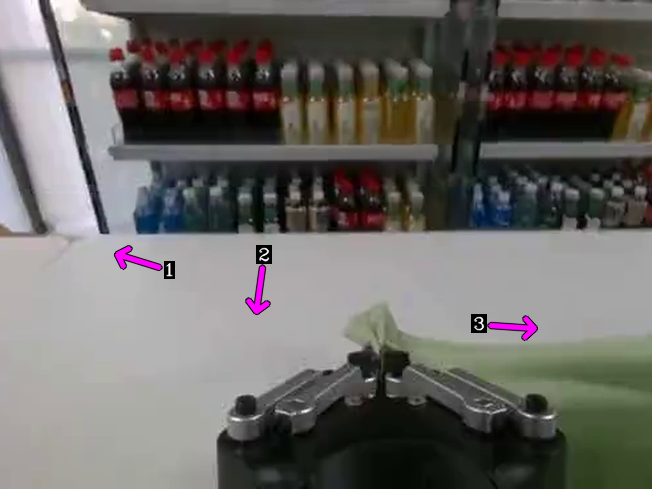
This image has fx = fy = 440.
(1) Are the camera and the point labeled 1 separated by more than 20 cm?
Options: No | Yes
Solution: Yes
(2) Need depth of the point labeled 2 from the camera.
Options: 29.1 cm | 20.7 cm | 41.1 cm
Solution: 41.1 cm
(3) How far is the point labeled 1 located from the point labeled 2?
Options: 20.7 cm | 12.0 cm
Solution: 20.7 cm
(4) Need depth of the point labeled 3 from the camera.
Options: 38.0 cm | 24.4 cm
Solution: 38.0 cm
